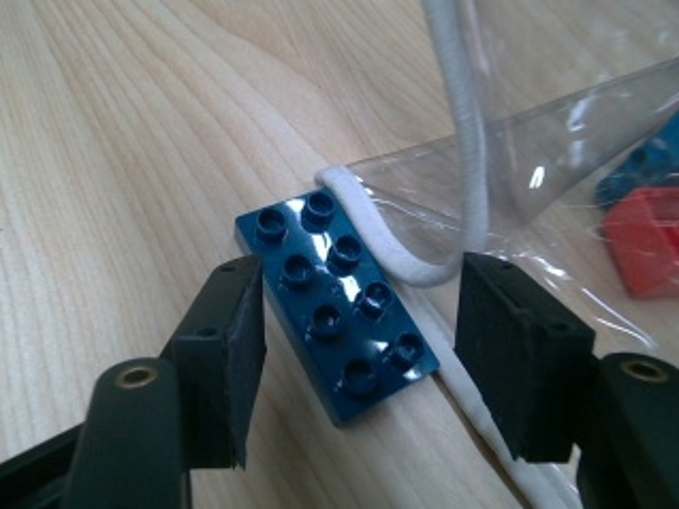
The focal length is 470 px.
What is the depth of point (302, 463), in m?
0.114
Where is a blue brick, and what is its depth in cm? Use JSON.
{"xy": [364, 351], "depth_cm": 12.1}
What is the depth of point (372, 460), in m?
0.117
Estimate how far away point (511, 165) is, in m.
0.173
